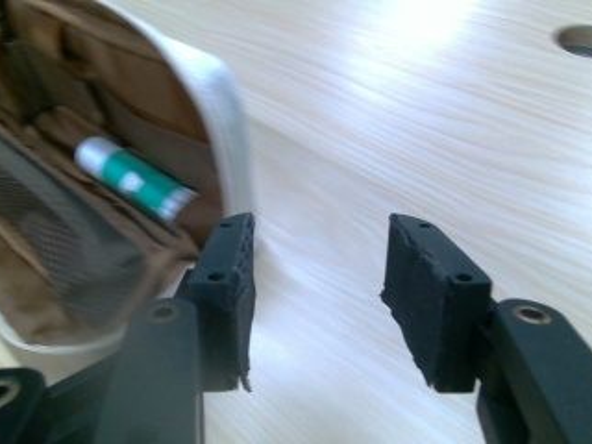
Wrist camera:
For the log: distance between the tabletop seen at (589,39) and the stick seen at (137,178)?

about 37.1 centimeters

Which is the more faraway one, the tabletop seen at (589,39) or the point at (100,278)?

the tabletop seen at (589,39)

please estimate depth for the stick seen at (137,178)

about 22.4 centimeters

